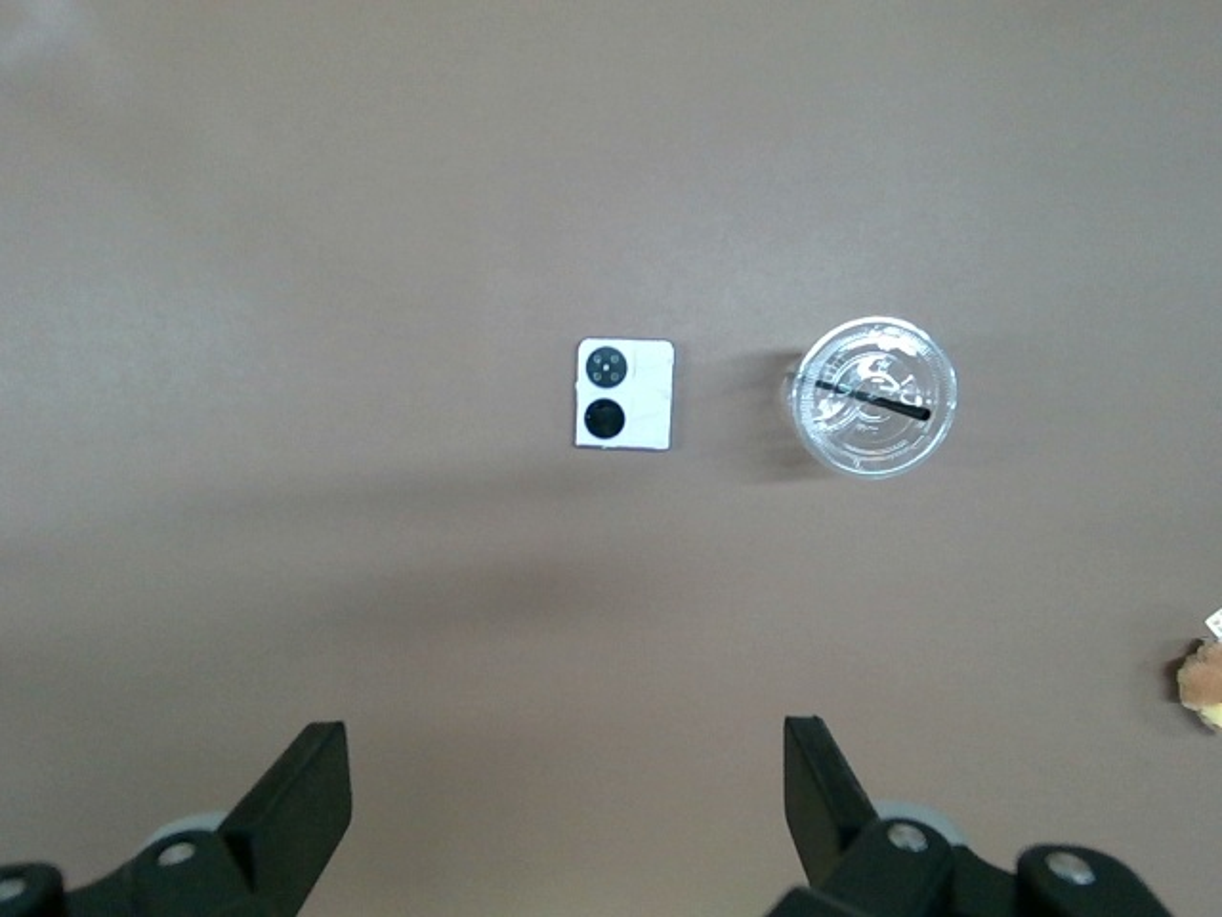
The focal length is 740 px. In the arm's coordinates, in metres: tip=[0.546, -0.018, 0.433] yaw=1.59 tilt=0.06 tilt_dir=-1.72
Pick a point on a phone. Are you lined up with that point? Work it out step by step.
Phone: at (646, 396)
Spot straight below the gripper: (630, 477)
Offset right in the picture ≈ 0.013 m
Offset up in the picture ≈ 0.066 m
Picture right, in the arm's axes = (cos(yaw), sin(yaw)) = (cos(1.59), sin(1.59)) = (-0.019, 1.000)
Picture up, in the arm's axes = (-sin(yaw), cos(yaw)) = (-1.000, -0.019)
Move = offset right × picture right + offset up × picture up = 0.013 × (-0.019, 1.000) + 0.066 × (-1.000, -0.019) = (-0.066, 0.012) m
Target = tip + move = (0.546, -0.018) + (-0.066, 0.012) = (0.480, -0.006) m
Length of the move = √((-0.066)² + 0.012²) = 0.067 m
Lined up (within 0.02 m)? 0.067 ≥ 0.02, so no
